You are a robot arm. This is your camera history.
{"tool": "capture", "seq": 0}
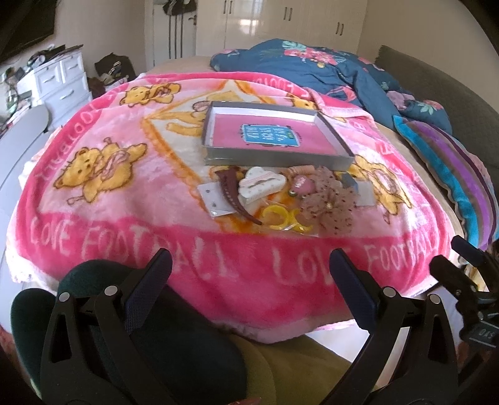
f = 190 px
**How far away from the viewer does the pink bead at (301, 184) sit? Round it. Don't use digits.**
twenty-nine centimetres

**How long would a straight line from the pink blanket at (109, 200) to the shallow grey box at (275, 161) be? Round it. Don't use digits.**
twenty-nine centimetres

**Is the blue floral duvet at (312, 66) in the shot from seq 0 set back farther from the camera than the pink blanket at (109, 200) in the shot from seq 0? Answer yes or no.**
yes

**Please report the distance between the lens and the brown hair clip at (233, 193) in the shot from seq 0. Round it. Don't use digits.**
twenty-six centimetres

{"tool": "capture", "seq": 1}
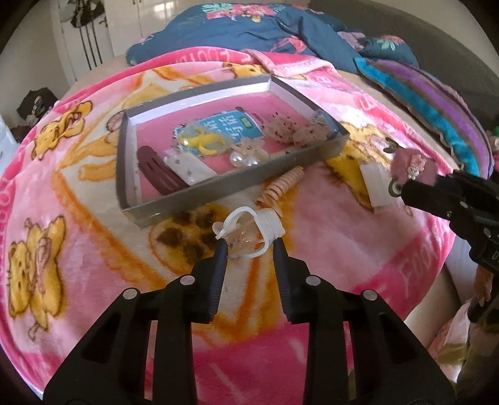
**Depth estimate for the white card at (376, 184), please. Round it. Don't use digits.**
twenty-two centimetres

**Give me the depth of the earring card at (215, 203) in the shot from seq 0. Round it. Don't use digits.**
twenty-six centimetres

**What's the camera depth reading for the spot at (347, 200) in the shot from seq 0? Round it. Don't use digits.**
twenty-six centimetres

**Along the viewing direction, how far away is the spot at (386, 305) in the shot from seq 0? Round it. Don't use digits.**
five centimetres

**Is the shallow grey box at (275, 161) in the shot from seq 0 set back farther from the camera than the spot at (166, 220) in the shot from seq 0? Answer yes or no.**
yes

